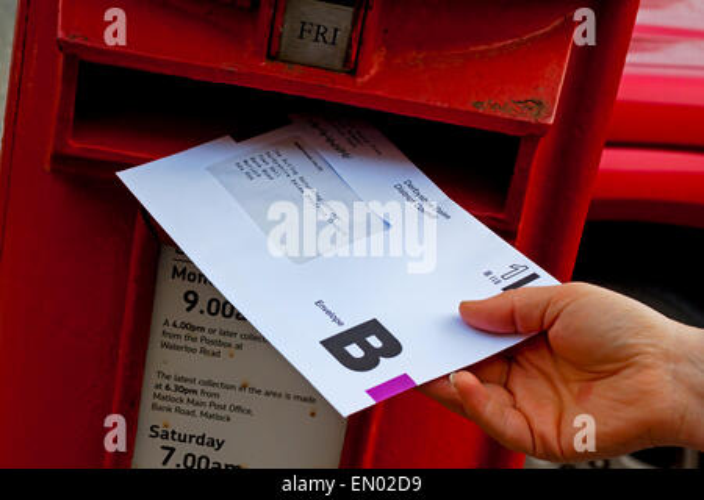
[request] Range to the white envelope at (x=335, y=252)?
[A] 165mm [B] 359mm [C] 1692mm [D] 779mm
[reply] [D]
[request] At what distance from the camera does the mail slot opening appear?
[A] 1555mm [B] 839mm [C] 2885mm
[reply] [B]
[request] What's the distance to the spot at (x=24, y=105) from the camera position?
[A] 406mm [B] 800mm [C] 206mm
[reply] [B]
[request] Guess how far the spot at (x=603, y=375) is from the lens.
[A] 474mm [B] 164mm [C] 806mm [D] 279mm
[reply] [C]
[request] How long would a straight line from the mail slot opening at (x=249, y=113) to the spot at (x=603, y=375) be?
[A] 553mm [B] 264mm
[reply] [B]
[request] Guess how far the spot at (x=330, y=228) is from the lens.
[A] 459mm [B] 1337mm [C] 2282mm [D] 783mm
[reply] [D]
